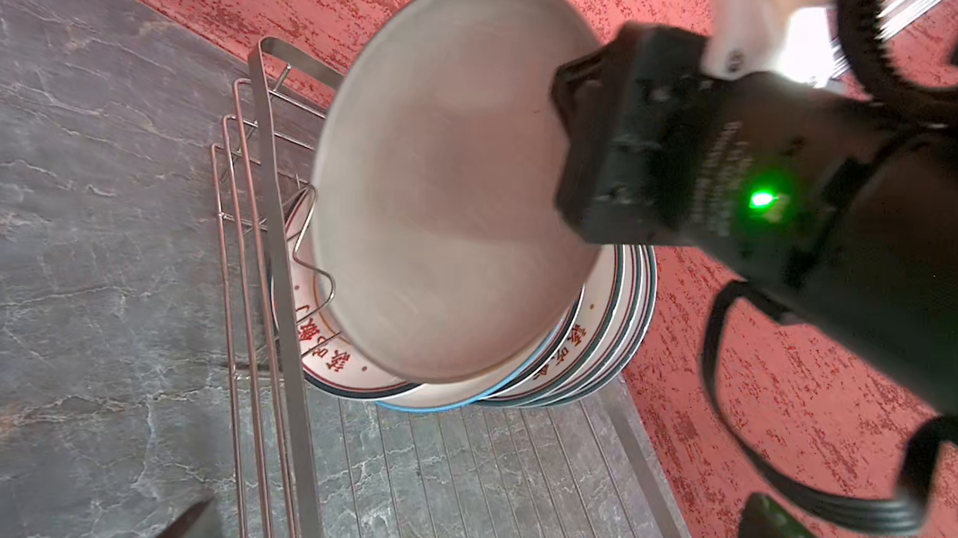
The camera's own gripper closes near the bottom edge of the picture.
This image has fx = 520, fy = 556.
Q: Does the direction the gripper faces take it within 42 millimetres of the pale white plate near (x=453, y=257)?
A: nope
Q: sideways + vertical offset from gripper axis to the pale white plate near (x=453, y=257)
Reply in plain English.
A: To line the gripper up with the pale white plate near (x=453, y=257) in its own frame, it should move 1.2 centimetres to the left and 5.5 centimetres down.
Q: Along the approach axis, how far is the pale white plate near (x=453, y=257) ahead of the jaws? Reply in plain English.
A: In the pointing direction, the distance still to close between the jaws and the pale white plate near (x=453, y=257) is 19.2 centimetres.
